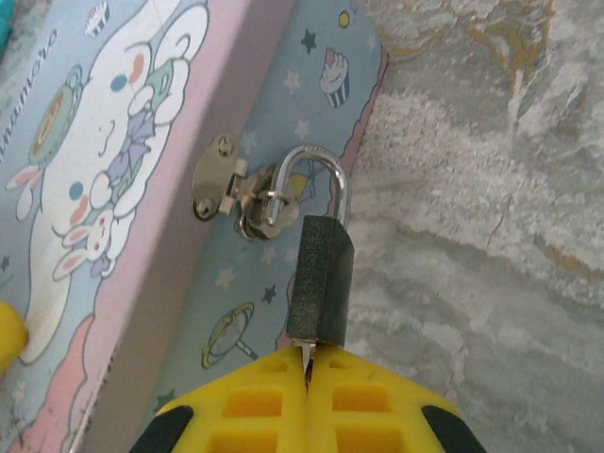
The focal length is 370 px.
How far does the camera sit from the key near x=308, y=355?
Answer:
0.085 meters
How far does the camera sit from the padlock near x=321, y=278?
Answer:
0.085 meters
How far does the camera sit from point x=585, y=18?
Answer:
0.115 meters
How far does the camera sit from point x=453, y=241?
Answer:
0.119 meters
